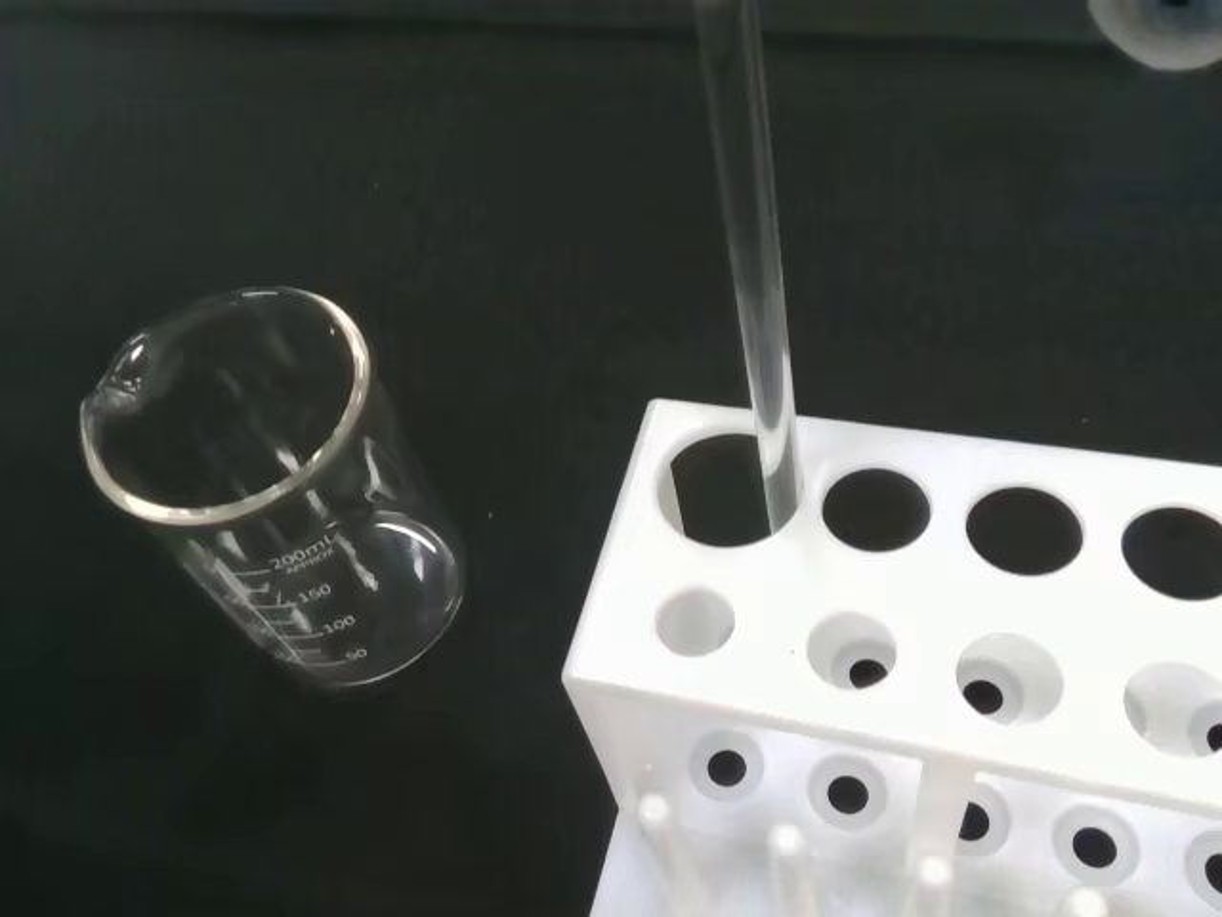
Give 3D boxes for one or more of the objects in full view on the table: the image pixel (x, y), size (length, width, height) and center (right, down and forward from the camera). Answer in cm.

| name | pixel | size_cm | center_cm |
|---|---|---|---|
| glass beaker | [254, 432] | [7.0, 6.6, 9.9] | [-8.3, 1.3, 31.5] |

